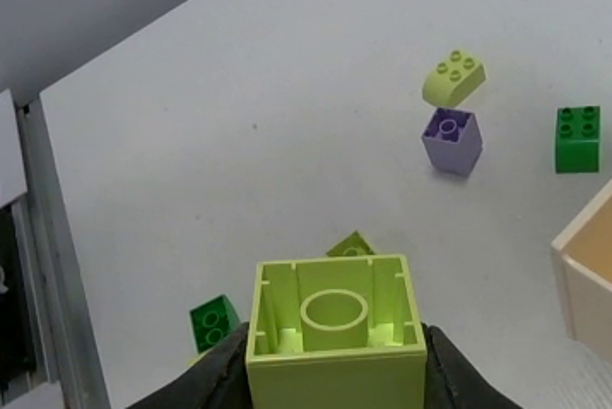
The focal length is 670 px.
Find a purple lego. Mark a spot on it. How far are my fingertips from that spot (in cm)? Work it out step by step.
Where the fingertips would meet: at (343, 341), depth ≈ 14.9 cm
Purple lego: at (452, 136), depth ≈ 51.0 cm
Ahead = object depth - fingertip depth = 51.0 - 14.9 = 36.1 cm
Right of the fingertips ≈ 6.7 cm
Down from the fingertips ≈ -11.6 cm
Total distance = √(ahead² + right² + down²) = √(36.1² + 6.7² + (-11.6)²) = 38.5 cm
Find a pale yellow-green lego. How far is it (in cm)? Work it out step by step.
Position in the image: (457, 77)
Edge pixels: (430, 103), (475, 58)
Size in the image = √((475 - 430)² + (103 - 58)²) = 64 px
True size ≈ 5.2 cm
Depth = focal length · true size / size in the image = 670 · 5.2 / 64 = 54.4 cm
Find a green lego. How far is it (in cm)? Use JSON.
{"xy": [339, 351], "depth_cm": 12.4}
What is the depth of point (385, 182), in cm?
55.7
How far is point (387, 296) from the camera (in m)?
0.149
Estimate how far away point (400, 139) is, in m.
0.574
